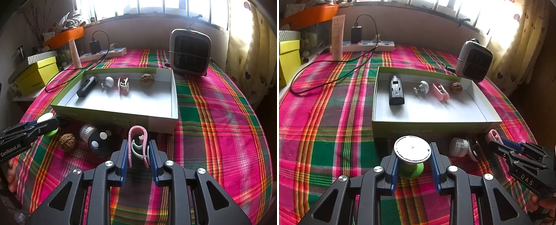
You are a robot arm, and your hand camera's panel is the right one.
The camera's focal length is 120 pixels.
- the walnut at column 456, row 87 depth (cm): 26.5
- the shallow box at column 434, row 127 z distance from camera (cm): 15.9
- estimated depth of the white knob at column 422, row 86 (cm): 23.5
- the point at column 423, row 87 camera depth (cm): 23.5
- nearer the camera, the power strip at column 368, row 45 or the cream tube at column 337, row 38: cream tube
